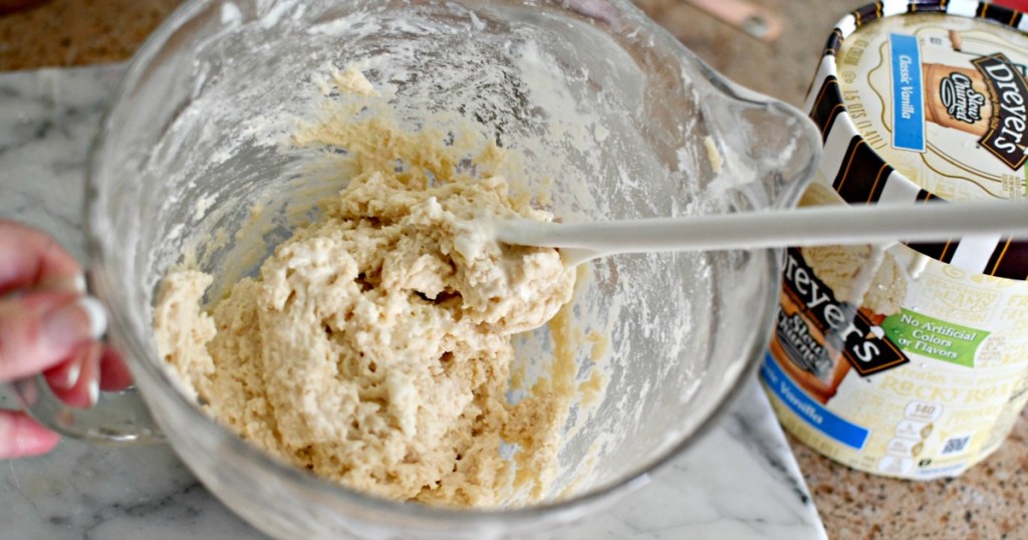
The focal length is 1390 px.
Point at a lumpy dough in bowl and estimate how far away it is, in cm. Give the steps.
Position in the image: (382, 327)
Endpoints: (161, 290), (564, 398)
Size in the image = sqrt((564 - 161)**2 + (398 - 290)**2) = 417 px
Real size ~ 14.5 cm
Distance from the camera = focal length * real size / size in the image = 1390 * 14.5 / 417 = 48.3 cm
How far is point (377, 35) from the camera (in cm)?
51.1
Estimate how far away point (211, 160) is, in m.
0.49
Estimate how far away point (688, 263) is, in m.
0.48
